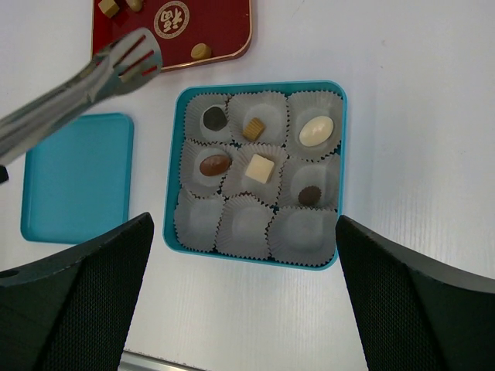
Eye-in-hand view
Q1. Relative to the red tray at (220, 23), is the gripper positioned on the left or the right in this image?
A1. right

Q2. From the red tray at (220, 23), in which camera directions and by how much does the teal tray at (289, 88) lie? Left/right, up/down, forward/back please.
A2. 0.080m to the right, 0.108m down and 0.071m back

